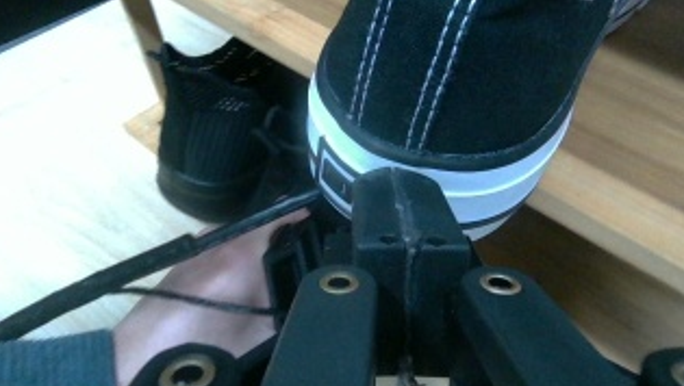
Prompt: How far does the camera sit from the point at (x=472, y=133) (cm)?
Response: 13.2

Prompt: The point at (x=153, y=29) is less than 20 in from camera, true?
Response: Yes

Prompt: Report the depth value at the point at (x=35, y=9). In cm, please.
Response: 58.2

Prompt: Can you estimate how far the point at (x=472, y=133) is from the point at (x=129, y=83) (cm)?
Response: 40.0

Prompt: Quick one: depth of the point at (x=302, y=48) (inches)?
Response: 7.1

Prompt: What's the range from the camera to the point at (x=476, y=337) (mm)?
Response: 68

